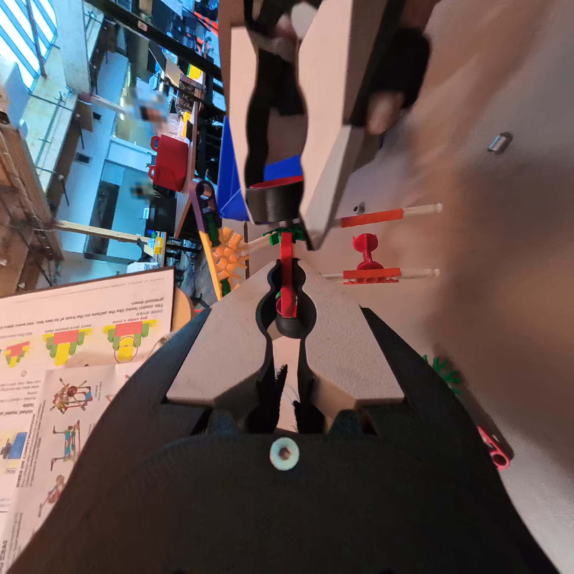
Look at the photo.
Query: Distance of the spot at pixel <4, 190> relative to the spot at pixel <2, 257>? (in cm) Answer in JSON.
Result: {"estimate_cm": 128.1}
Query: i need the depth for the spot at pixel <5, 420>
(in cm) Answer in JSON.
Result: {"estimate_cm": 26.9}
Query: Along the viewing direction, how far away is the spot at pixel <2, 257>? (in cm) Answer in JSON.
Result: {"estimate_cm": 472.6}
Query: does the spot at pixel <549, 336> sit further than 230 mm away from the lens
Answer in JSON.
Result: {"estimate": false}
